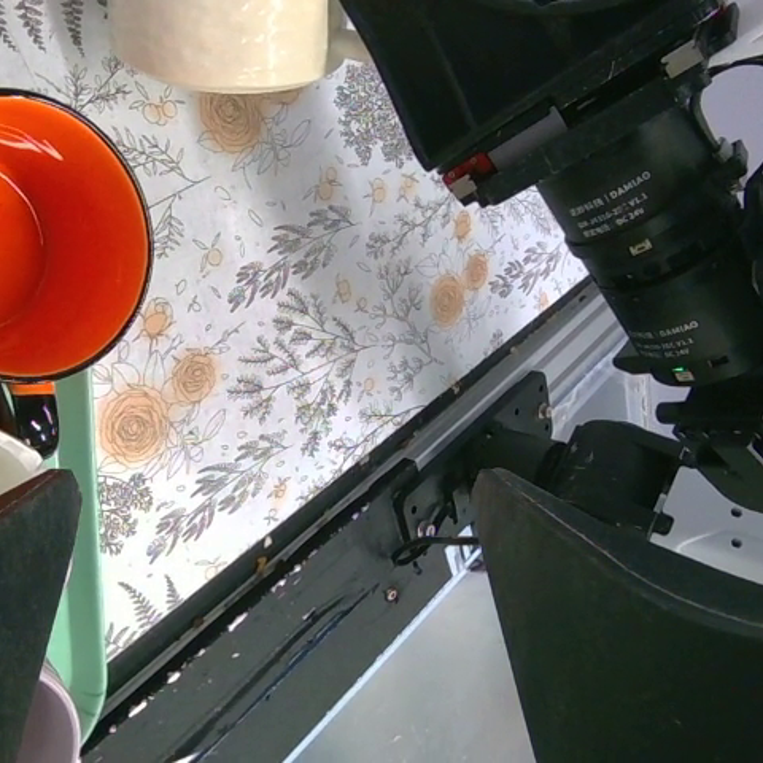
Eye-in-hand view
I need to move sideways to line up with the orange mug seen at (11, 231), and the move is 0.11 metres left.
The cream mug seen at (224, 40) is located 0.18 metres from the end effector's fingertips.
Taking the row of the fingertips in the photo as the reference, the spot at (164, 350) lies above it.
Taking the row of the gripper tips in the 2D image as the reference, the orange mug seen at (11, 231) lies above it.
